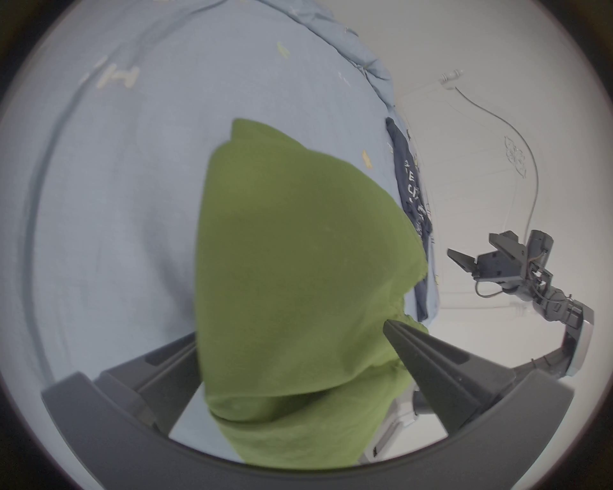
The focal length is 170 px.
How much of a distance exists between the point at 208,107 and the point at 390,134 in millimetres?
550

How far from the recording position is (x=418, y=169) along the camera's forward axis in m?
0.735

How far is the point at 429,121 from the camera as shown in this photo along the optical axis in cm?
68.7

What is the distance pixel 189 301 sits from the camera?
0.243ft

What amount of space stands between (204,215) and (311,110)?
18.5cm

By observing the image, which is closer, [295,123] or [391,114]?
[295,123]

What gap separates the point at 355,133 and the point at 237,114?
21.8 centimetres

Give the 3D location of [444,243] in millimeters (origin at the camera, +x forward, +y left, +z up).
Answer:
(642, -655, 6)

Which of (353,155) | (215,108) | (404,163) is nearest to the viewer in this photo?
(215,108)

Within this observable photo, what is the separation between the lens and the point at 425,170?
0.725 meters

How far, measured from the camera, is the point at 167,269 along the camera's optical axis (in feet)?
0.226

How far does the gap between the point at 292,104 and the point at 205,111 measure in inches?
4.07

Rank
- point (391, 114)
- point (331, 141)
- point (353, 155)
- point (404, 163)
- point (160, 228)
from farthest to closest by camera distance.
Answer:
point (391, 114) → point (404, 163) → point (353, 155) → point (331, 141) → point (160, 228)

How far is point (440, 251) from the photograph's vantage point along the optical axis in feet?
2.139

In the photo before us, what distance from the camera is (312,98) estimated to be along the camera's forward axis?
0.579 ft

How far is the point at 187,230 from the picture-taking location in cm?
7.8

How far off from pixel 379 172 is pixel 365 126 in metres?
0.110

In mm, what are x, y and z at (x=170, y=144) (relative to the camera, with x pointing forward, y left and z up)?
(72, 82, 60)

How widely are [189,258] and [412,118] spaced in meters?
1.287

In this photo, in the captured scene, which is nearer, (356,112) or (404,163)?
(356,112)

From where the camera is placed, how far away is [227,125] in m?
0.098

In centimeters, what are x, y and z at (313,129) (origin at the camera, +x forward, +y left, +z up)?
(16.6, -0.8, 13.2)

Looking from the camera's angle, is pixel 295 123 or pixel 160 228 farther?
pixel 295 123
